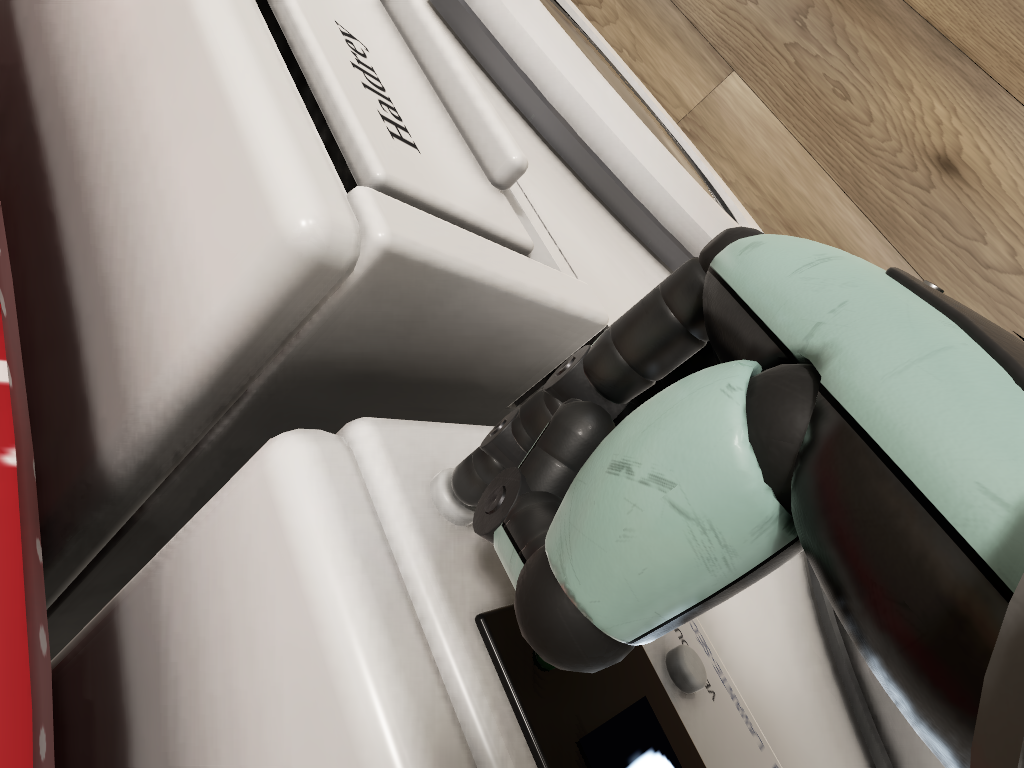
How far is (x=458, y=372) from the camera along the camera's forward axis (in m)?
0.223

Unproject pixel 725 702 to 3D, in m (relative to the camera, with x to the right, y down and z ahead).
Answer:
(0.061, 0.091, 0.194)

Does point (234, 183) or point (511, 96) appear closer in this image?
point (234, 183)

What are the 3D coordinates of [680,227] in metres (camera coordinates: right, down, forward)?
(0.099, -0.092, 0.395)

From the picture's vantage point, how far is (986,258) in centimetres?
78.0

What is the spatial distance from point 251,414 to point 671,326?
4.86 inches

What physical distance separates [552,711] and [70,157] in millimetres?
217

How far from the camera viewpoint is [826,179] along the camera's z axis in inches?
35.04

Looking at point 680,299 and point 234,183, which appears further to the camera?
point 234,183

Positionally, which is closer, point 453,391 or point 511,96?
point 453,391

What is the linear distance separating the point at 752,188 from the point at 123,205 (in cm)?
90.7

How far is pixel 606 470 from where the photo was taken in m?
0.084

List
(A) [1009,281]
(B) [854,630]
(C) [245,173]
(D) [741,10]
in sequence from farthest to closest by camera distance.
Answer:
(D) [741,10]
(A) [1009,281]
(C) [245,173]
(B) [854,630]

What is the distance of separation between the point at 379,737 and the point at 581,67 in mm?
349

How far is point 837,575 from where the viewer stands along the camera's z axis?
0.063 metres

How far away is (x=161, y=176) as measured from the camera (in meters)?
0.178

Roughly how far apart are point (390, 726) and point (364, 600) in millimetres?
22

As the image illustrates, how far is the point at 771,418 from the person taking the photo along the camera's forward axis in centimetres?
7.5

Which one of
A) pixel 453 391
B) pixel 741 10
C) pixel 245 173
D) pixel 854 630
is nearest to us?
pixel 854 630

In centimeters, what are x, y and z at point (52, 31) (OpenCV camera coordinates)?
(-15.9, -12.2, 23.4)

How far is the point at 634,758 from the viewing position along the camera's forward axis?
0.477ft

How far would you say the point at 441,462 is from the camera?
16.5 centimetres
